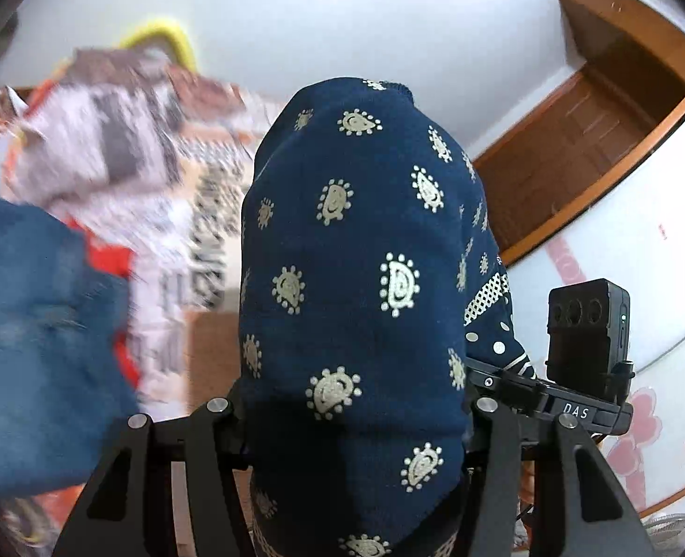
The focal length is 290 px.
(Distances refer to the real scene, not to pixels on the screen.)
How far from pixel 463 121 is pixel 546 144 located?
0.618m

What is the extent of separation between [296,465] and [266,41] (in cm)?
136.2

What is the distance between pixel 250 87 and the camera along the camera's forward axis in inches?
41.84

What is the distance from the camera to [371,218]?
0.071 meters

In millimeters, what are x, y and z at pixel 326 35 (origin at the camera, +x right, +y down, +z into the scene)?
(-83, -1063, 924)

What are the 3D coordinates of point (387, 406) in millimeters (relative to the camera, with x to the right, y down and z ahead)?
(10, 30, 61)

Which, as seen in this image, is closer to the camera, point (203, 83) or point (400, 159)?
point (400, 159)

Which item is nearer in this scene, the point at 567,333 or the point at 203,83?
the point at 567,333

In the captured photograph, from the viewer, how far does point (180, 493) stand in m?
0.172

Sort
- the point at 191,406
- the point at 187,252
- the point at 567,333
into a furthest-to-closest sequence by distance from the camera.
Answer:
the point at 187,252
the point at 191,406
the point at 567,333

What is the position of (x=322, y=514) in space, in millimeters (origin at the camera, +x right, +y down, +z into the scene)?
(-6, 63, 58)

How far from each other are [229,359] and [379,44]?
143.2 cm

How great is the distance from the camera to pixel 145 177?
0.343 m

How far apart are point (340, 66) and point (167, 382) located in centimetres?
141.3

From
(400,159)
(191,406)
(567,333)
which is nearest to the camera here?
(400,159)

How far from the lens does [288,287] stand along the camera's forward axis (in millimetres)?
75

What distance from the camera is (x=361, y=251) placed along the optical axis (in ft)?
0.228

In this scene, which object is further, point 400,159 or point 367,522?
point 400,159

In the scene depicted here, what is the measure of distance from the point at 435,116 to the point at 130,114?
1712 millimetres

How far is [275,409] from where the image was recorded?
0.067 metres

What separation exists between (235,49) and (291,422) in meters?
1.346

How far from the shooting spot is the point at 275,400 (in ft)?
0.220

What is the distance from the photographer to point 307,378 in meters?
0.065
